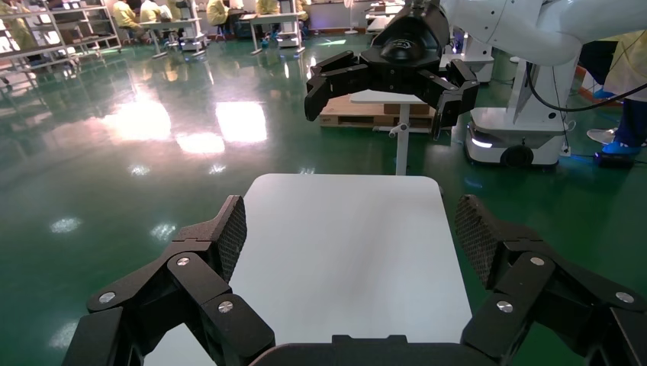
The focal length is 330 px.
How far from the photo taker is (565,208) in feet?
4.920

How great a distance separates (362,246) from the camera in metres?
0.719

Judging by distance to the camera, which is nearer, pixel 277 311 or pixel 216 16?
pixel 277 311

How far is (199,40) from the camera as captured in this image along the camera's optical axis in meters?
5.185

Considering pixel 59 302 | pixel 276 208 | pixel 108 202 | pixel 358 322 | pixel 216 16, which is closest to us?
pixel 358 322

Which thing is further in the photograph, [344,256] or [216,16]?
[216,16]

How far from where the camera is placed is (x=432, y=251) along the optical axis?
716 millimetres

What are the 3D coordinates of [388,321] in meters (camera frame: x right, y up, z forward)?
(0.112, -0.235, 0.578)

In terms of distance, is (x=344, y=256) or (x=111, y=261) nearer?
(x=344, y=256)

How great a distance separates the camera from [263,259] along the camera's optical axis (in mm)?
679

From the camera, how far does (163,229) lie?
5.244 ft

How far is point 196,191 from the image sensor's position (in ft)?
6.061

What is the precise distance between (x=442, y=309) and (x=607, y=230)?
1247 millimetres

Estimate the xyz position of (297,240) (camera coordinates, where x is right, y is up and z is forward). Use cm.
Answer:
(-6.0, -11.7, 72.9)

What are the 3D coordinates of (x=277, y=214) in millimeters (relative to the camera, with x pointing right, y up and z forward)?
(-112, -66, 796)

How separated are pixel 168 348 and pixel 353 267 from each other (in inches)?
13.90

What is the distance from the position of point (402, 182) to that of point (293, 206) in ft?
1.033

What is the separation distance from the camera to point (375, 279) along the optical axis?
0.649 metres

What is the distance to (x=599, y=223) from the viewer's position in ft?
4.640

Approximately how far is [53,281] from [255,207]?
1.126 metres

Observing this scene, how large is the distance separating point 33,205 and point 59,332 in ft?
3.140

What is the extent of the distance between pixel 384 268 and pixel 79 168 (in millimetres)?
2183

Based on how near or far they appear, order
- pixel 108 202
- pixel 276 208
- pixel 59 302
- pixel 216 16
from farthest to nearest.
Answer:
pixel 216 16, pixel 108 202, pixel 59 302, pixel 276 208
